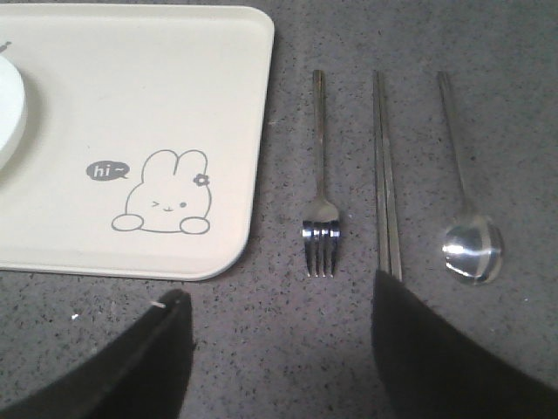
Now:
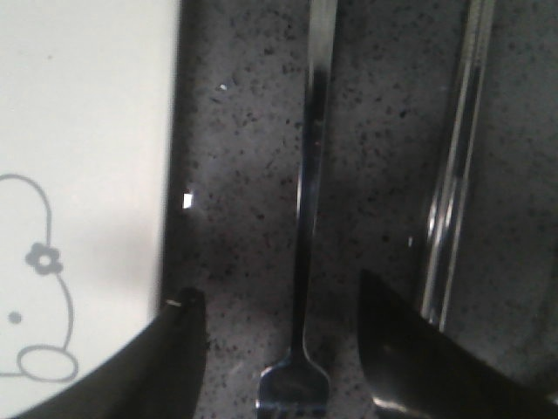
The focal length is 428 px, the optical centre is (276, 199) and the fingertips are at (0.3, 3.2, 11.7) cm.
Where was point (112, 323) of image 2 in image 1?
[229, 204]
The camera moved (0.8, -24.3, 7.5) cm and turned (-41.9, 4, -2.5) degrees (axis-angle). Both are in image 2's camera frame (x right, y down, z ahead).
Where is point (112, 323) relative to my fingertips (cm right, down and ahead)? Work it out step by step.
Same point in image 1: (229, 204)
Lens distortion: small
Corrected for the turn = (229, 204) rotated by (41.9, -4, 2.5) degrees = (184, -183)
Parallax in y = -183 − 323 = -506 px
Pixels from centre = -183 − 199 = -382 px
Depth = (focal length × move down − pixels from centre × move ahead) ÷ parallax = (428 × (-24.3) − (-382) × 7.5) ÷ (-506) = (-10400.4 − (-2865)) ÷ (-506) = -7535.4 ÷ (-506) = 14.9 cm
Right of the camera = (x − centre x) × depth ÷ focal length = (112 − 276) × 14.9 ÷ 428 = -5.7 cm
Down from the camera = (y − centre y) × depth ÷ focal length = (323 − 199) × 14.9 ÷ 428 = 4.3 cm
Offset = (right, down, depth) − fingertips = (-5.7, 4.3, 14.9) − (0.3, 3.2, 11.7) = (-6.0, 1.1, 3.2) cm
Between the fingers? no
